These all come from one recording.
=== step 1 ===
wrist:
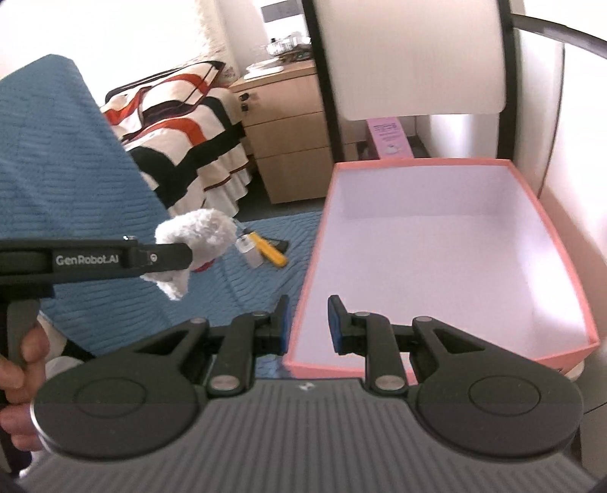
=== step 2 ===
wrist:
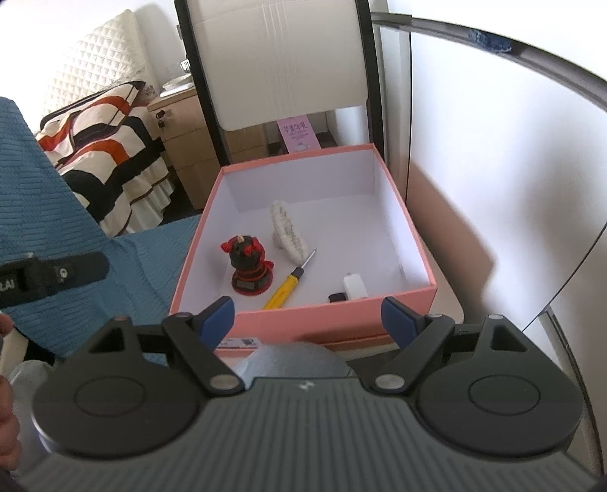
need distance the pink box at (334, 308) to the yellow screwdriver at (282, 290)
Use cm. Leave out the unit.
16
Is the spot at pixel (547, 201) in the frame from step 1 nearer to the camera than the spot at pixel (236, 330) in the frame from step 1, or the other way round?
spot at pixel (236, 330) in the frame from step 1
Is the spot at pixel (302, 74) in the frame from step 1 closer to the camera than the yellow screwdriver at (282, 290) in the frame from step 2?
No
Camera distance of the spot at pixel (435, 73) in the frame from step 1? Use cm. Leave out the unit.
33
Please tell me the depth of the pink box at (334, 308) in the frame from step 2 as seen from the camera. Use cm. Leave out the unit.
28
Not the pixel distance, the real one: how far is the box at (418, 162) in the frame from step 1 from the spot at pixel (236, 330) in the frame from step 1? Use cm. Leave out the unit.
41
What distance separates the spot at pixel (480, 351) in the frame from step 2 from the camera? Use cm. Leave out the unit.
6
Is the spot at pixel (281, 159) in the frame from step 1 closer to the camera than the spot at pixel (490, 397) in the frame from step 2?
No
